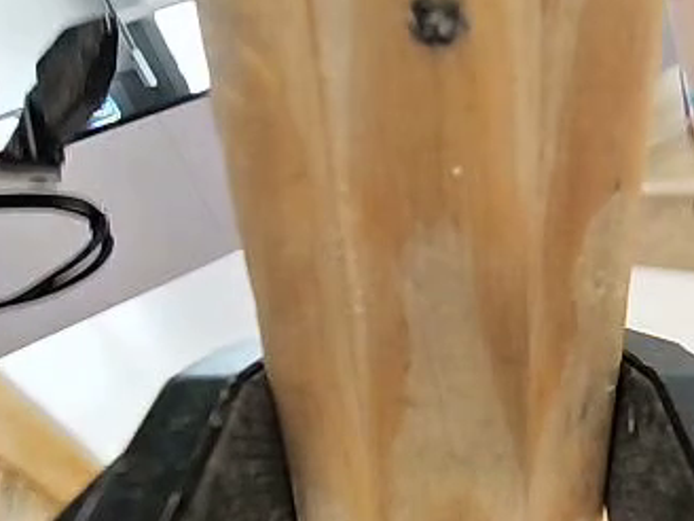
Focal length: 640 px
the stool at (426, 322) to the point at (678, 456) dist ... 29 mm
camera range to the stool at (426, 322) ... 69 mm
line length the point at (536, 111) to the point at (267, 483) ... 52 mm
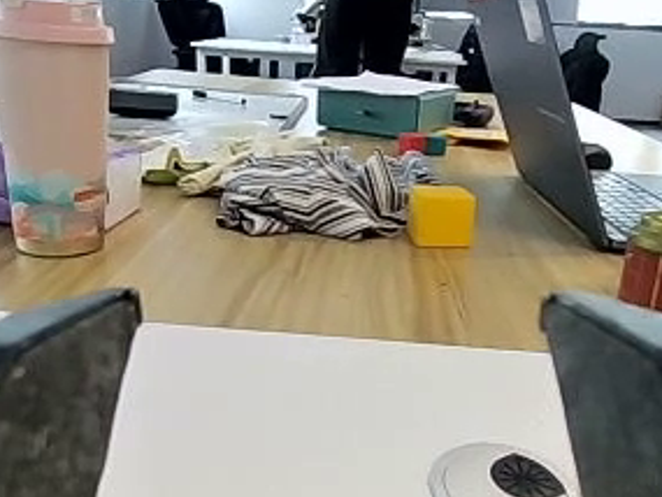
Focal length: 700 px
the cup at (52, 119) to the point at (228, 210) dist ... 178 mm
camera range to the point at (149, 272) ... 500 mm
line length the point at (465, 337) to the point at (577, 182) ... 280 mm
